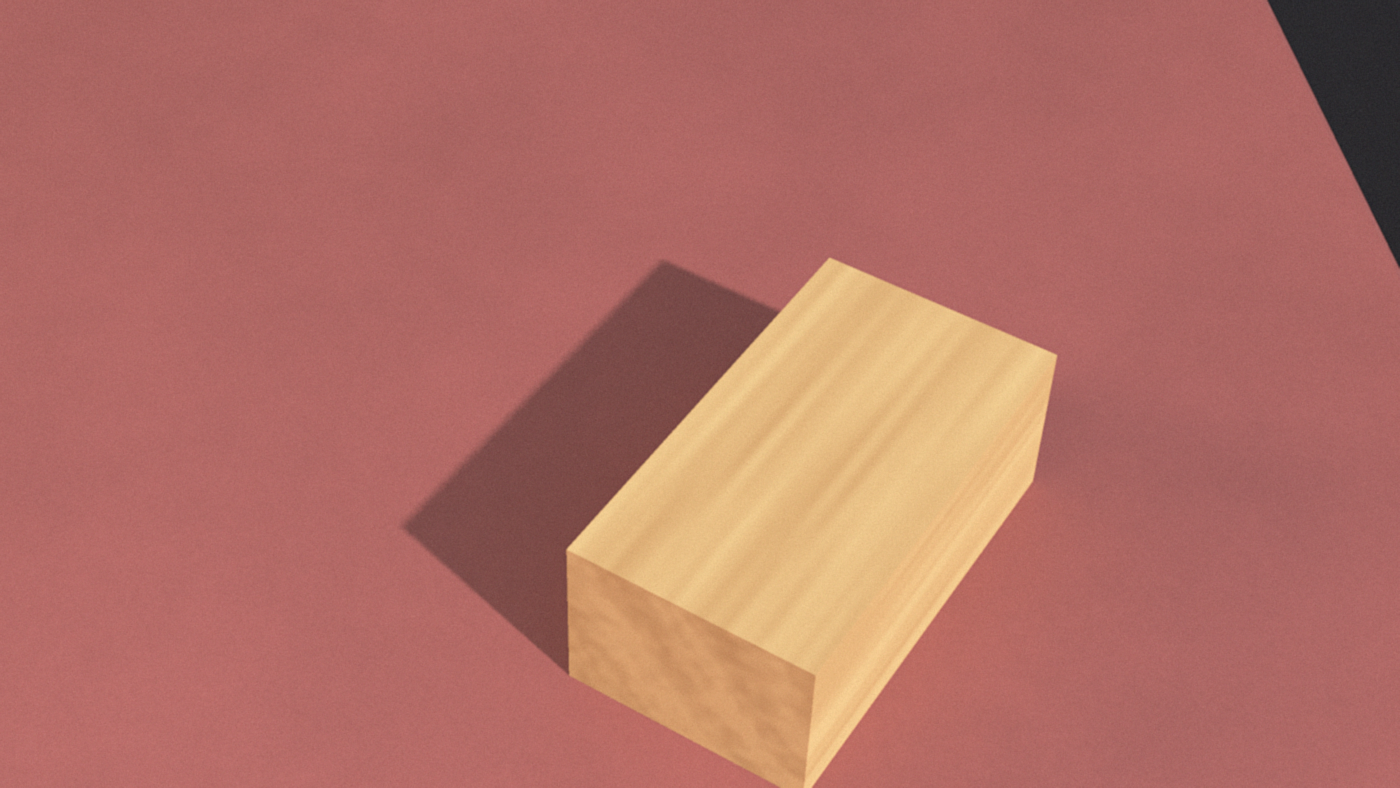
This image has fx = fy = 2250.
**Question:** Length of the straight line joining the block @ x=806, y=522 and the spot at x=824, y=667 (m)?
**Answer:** 0.022m.

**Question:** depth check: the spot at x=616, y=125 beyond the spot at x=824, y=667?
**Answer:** Yes.

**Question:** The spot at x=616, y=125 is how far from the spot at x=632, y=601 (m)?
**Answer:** 0.123m.

